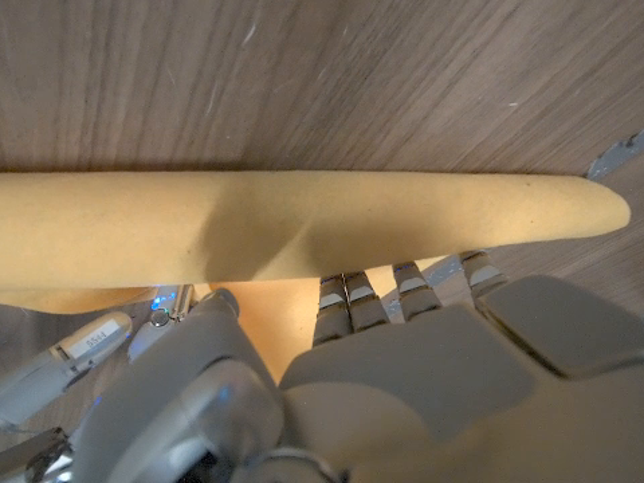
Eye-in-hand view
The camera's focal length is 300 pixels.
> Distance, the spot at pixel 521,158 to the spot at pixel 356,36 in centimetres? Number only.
9.1
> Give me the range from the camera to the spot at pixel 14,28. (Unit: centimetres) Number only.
8.5
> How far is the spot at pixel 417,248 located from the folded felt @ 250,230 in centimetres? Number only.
6.5
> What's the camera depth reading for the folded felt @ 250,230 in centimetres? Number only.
10.0
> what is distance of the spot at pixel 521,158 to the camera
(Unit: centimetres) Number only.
13.8
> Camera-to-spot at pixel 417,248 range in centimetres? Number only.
11.8
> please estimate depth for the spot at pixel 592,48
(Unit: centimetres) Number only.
11.1
